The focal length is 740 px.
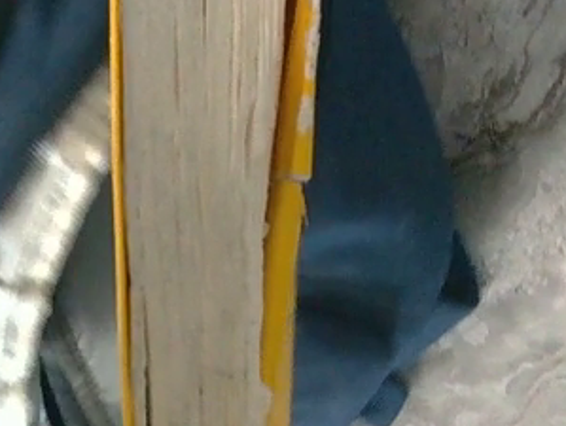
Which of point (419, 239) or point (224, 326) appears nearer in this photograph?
point (224, 326)

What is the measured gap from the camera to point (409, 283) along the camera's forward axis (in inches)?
10.34

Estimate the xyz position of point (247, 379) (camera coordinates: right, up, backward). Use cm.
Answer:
(-0.4, -1.6, -7.2)

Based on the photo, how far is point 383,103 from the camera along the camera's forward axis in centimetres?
25.3

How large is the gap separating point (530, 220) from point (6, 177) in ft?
0.64

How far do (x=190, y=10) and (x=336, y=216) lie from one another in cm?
18.0

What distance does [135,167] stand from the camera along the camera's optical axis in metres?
0.06

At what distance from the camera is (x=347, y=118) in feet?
0.80

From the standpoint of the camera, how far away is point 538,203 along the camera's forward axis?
11.68 inches

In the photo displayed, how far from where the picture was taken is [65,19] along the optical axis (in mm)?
221

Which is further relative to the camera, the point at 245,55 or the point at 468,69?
the point at 468,69

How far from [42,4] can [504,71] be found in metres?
0.18

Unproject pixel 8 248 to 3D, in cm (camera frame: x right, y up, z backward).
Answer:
(-8.8, -1.1, -22.9)

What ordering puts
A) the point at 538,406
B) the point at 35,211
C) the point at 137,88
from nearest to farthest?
the point at 137,88 → the point at 35,211 → the point at 538,406

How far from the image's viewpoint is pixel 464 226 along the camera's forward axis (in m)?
0.32

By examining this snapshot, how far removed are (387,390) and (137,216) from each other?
0.28 metres

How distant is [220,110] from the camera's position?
0.07 metres

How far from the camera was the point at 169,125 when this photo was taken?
0.214 feet

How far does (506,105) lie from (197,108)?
259 mm

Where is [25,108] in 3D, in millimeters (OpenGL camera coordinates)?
(-79, 32, -223)

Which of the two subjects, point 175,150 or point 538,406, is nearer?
point 175,150

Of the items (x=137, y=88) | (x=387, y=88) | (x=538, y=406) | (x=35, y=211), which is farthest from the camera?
(x=538, y=406)
